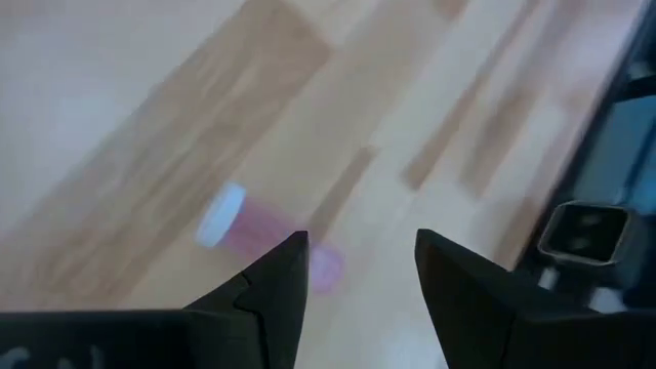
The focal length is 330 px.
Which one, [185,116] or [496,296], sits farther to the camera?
[185,116]

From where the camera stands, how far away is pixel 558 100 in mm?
253

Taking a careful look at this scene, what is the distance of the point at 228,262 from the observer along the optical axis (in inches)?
6.20

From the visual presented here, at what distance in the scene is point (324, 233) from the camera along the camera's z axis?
177 mm

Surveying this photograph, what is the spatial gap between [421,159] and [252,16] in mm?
121

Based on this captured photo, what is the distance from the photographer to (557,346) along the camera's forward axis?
0.157 feet

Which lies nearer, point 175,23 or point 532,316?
point 532,316

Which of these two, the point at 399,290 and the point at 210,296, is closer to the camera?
the point at 210,296

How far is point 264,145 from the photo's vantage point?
0.539 feet

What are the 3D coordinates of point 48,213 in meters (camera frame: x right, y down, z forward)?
(-0.112, 0.010, 0.130)

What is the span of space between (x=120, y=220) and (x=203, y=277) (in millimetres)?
43

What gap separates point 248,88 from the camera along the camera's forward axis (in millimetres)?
161

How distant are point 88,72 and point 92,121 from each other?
0.066 feet

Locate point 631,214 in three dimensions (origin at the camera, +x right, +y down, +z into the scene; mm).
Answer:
(182, 16, 199)

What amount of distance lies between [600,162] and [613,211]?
8.7 cm

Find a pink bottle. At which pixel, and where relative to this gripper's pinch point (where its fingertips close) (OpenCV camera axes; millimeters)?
(260, 231), offset (-45, 2, 54)

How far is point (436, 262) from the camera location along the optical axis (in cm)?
8.8

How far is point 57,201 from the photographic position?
131 mm
